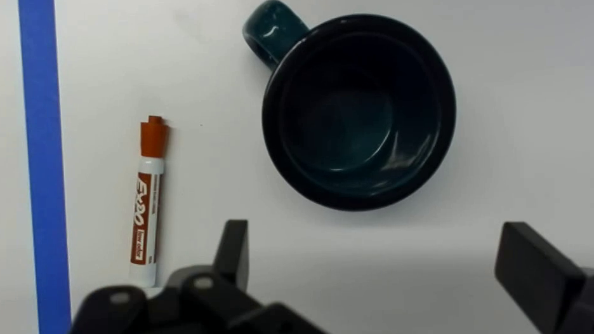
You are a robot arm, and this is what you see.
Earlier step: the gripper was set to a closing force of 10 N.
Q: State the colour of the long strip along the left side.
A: Bright blue
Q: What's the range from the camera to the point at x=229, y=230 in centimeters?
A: Approx. 14.5cm.
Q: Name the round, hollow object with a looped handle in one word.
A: Mug
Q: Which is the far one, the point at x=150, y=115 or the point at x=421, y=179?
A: The point at x=150, y=115.
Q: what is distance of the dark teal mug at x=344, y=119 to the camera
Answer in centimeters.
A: Approx. 32.1cm.
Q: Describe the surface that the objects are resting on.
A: The objects are on a smooth white surface.
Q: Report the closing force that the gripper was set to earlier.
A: The gripper was set to a closing force of 10 N.
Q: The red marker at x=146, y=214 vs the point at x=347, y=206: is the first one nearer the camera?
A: No.
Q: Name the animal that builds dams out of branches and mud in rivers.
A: The beaver
